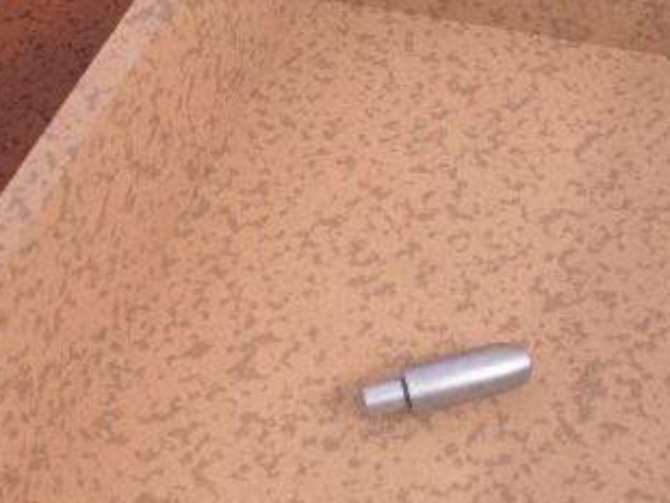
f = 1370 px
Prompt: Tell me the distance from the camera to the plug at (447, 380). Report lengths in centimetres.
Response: The depth is 39.9 cm.

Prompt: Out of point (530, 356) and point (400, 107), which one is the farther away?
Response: Point (400, 107), I'd say.

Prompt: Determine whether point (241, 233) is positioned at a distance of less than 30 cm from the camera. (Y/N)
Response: N

